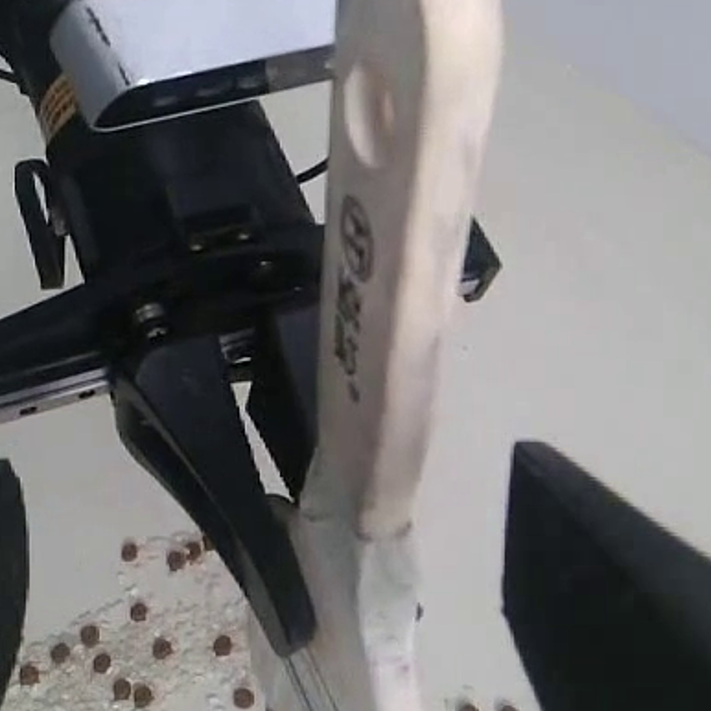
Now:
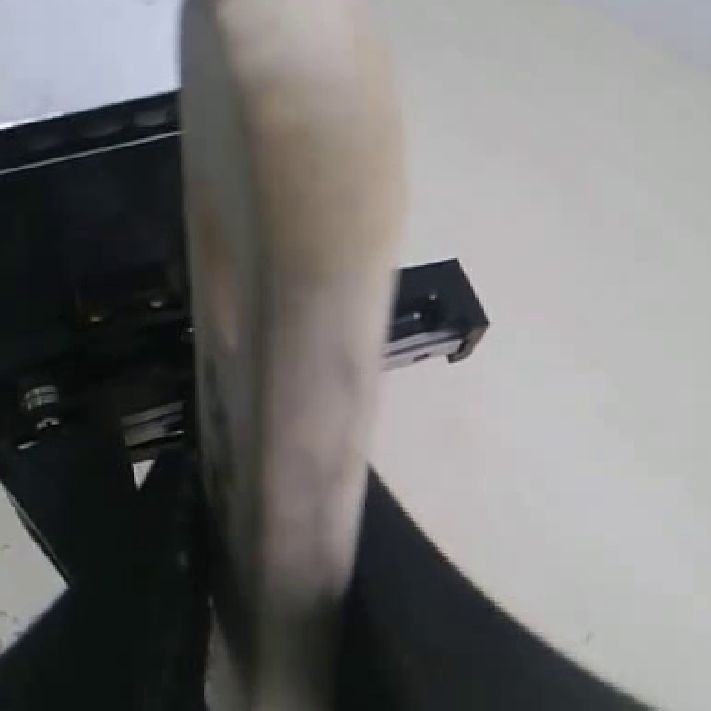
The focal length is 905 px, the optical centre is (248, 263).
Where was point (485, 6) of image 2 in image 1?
[505, 74]
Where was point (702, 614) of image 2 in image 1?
hidden
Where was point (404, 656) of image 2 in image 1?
on the gripper
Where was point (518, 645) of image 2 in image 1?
on the gripper
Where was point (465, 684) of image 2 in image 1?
on the gripper
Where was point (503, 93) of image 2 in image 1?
[519, 160]
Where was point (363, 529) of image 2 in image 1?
on the gripper
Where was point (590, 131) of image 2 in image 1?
[601, 206]
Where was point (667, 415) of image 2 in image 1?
[661, 491]
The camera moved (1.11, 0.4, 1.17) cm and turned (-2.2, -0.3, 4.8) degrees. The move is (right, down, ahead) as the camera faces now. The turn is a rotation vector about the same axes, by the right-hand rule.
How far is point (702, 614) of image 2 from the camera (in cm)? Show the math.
In image 1: hidden, so can't triangulate
Estimated depth ≈ 33.5 cm
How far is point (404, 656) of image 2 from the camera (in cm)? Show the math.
In image 1: it moves with the camera, so can't triangulate
Estimated depth ≈ 7.2 cm
